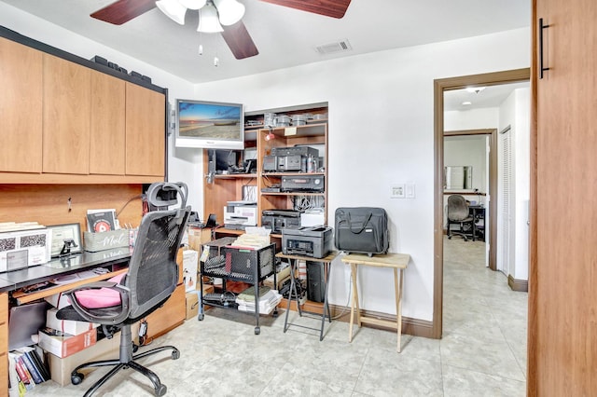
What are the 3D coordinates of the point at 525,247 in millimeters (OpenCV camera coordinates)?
(2766, 596, 3615)

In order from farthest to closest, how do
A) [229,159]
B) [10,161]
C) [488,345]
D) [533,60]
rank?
[229,159]
[488,345]
[10,161]
[533,60]

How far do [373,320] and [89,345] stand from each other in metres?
2.15

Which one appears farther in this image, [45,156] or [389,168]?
[389,168]

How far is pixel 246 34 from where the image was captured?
6.43 ft

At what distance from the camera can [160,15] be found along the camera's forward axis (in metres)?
2.20

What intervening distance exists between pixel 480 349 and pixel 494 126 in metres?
3.65

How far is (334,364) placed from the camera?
217cm

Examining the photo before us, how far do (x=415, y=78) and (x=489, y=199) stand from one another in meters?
2.93

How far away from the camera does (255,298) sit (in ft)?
9.11

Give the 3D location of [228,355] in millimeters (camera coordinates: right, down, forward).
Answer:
(-544, 1215, 2295)

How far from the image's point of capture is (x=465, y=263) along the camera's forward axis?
16.5ft

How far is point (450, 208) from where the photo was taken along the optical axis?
287 inches

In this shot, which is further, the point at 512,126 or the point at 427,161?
the point at 512,126

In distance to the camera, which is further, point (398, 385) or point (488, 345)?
point (488, 345)

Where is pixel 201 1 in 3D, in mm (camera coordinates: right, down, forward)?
(-534, -1090, 1641)

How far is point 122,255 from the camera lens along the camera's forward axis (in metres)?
2.25

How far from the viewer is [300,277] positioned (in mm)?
3289

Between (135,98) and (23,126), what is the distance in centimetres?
91

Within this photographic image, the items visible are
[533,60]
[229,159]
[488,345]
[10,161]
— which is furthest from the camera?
[229,159]

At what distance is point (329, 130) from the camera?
9.72ft

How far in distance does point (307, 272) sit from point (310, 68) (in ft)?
6.92

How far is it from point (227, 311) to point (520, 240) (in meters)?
3.61
